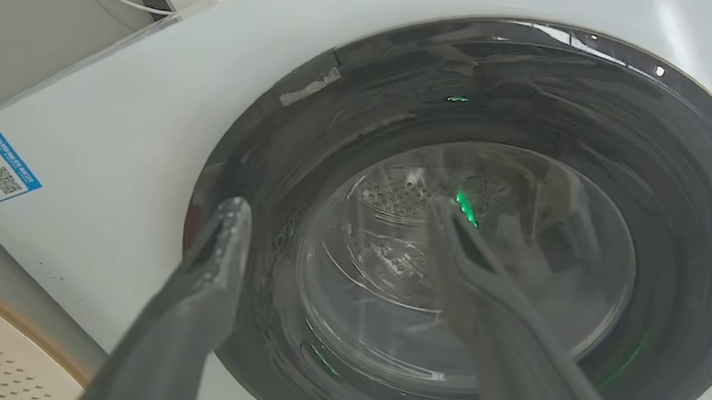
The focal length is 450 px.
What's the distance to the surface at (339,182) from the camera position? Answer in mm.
Maybe 373 mm.
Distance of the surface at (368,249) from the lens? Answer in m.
The camera is 0.466 m from the surface at (368,249).
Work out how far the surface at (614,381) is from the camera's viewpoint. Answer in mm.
Around 437 mm.
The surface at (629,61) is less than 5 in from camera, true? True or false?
False
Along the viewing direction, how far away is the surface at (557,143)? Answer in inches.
About 13.1 in.
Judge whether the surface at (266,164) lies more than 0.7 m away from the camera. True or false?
False
